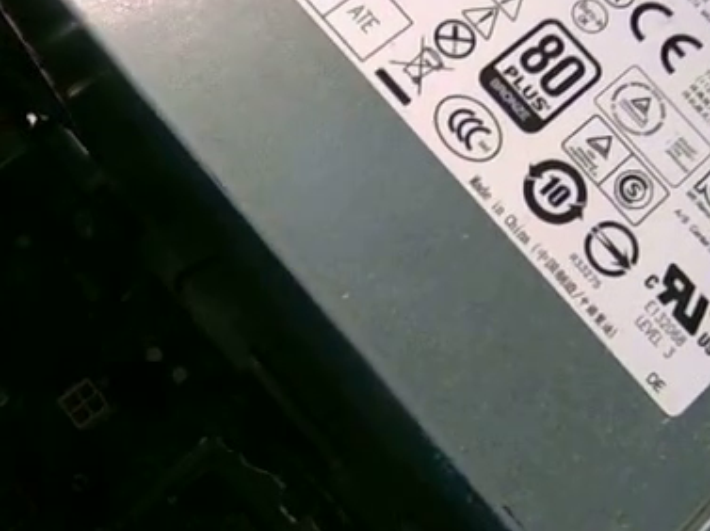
How far does the spot at x=548, y=155 sit from the spot at x=535, y=219? (Unit: millimetres) Just the number.
Answer:
7
Between the spot at x=586, y=83 and the spot at x=87, y=153, what's the distance? (Unit: millimetres) Just the number.
Answer:
179
Estimate the distance between the camera and the spot at x=87, y=153. (Unit: millimetres) Just the number.
Answer:
225
Estimate the distance between the camera and the spot at x=332, y=138. (Unit: millimetres) Just the number.
Answer:
77
Is the spot at x=548, y=155 nearer than 50 millimetres to the camera or not? Write 1 for yes and 0 for no.
Answer:
0
i need the depth for the spot at x=475, y=121
(Unit: millimetres) Just the number.
Answer:
79
How far does the spot at x=607, y=232 lie from the point of view of this shot? (Unit: millimetres) Just the number.
Answer:
77
